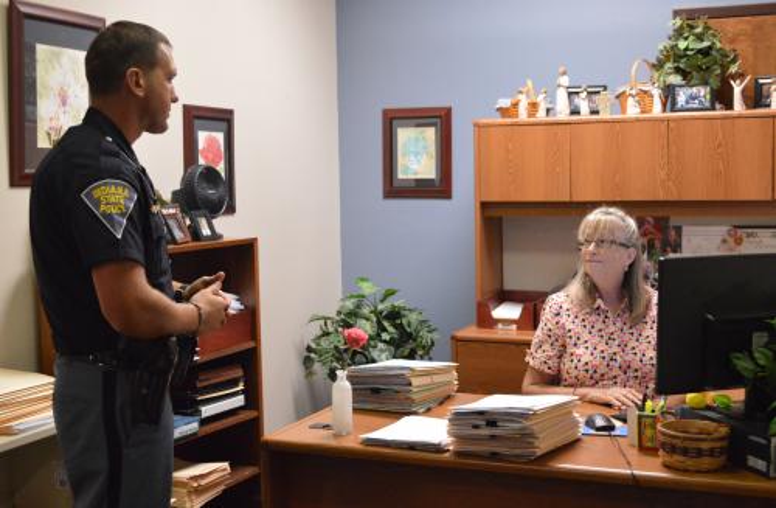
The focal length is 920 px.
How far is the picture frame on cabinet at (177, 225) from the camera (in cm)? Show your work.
Edge pixels: (169, 205), (181, 243)
Actual size ≈ 14.2 cm
Size in pixels = √((181 - 169)² + (243 - 205)²) = 40 px
Depth = focal length · actual size / size in pixels = 920 · 14.2 / 40 = 326.6 cm
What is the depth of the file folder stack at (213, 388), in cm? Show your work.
Edge pixels: (173, 391), (245, 391)
Actual size ≈ 27.4 cm
Size in pixels = 245 - 173 = 72 px
Depth = focal length · actual size / size in pixels = 920 · 27.4 / 72 = 350.1 cm
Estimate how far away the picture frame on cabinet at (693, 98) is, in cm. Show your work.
Edge pixels: (667, 98), (714, 98)
Actual size ≈ 21.1 cm
Size in pixels = 714 - 667 = 47 px
Depth = focal length · actual size / size in pixels = 920 · 21.1 / 47 = 413.0 cm
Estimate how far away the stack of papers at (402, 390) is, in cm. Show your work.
Edge pixels: (348, 381), (458, 381)
Actual size ≈ 32.1 cm
Size in pixels = 458 - 348 = 110 px
Depth = focal length · actual size / size in pixels = 920 · 32.1 / 110 = 268.5 cm
